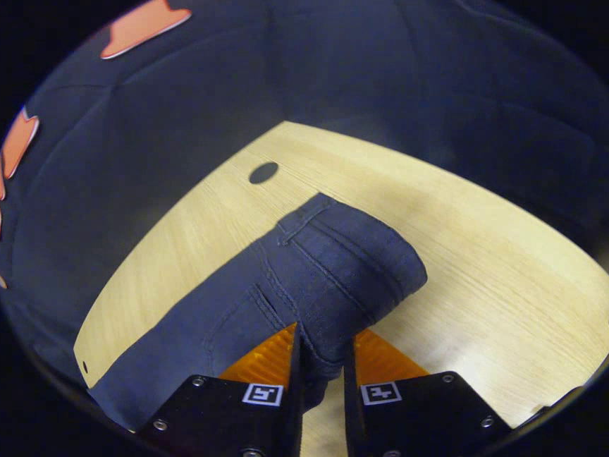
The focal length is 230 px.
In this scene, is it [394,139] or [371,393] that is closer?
[371,393]

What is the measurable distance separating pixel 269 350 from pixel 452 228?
21.0cm

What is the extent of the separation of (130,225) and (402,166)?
1.591 ft

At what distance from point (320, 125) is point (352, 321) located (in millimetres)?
448

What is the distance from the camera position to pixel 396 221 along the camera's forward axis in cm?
22.6

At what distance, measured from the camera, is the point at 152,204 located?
0.355 meters

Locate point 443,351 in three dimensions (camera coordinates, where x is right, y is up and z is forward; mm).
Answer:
(112, -115, 133)

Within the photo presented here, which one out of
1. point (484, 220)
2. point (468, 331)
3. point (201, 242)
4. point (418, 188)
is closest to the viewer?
point (468, 331)

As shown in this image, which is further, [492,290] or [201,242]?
[201,242]

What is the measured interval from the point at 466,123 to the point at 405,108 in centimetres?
22.2

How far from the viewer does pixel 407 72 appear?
0.347 m

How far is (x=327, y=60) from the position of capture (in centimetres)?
31.4

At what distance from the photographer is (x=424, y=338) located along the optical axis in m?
0.147

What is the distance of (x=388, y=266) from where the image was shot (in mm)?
162

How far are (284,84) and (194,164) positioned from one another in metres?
0.235

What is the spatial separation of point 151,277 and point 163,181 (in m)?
0.190

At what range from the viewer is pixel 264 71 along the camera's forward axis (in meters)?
0.298

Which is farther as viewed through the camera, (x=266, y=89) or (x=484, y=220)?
(x=266, y=89)

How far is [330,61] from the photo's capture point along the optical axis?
1.039ft

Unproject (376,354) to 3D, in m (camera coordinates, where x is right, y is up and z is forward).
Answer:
(0.036, -0.073, 0.095)

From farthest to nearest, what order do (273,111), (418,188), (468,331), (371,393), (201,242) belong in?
(273,111) > (201,242) > (418,188) > (468,331) > (371,393)

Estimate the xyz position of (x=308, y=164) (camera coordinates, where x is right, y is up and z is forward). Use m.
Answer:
(0.005, 0.111, 0.334)

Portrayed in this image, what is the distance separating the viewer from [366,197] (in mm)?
259
